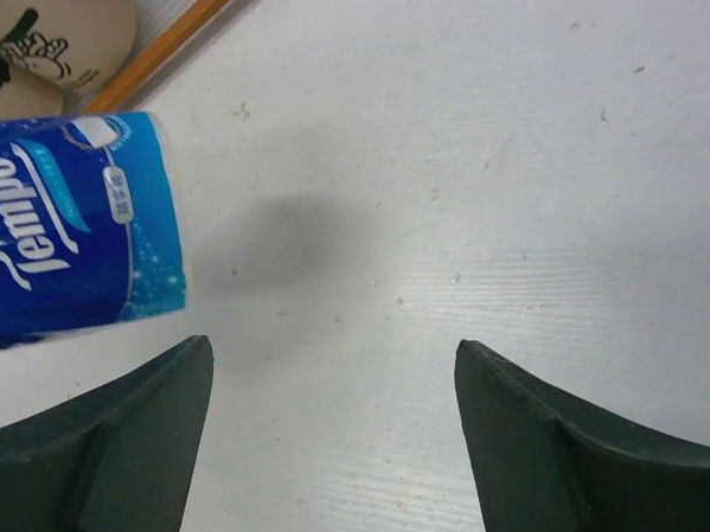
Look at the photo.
(1) Is the plastic-wrapped blue-and-white roll found on the right side of the jaws from the camera's view?
Solution: No
(2) If we only count the gripper's forward direction, how far is the plastic-wrapped blue-and-white roll from the fingertips?
Solution: 70 millimeters
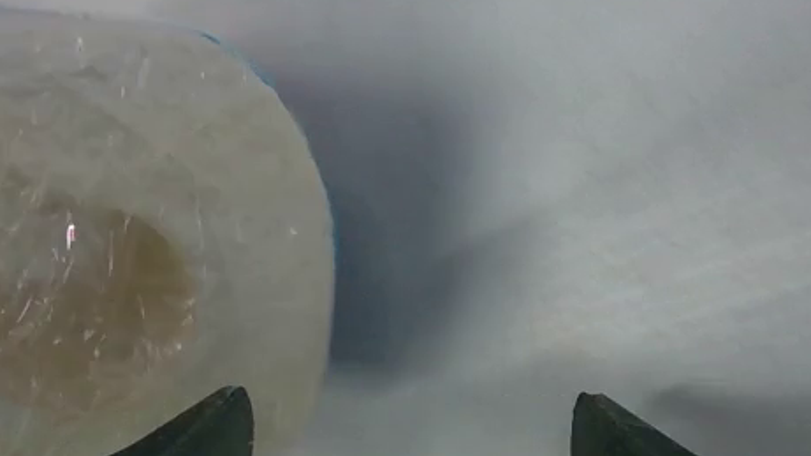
(3) Is the plastic-wrapped blue-and-white roll found on the right side of the jaws from the camera's view?
Solution: No
(4) If we only count the gripper's forward direction, how far is the plastic-wrapped blue-and-white roll from the fingertips?
Solution: 25 millimeters
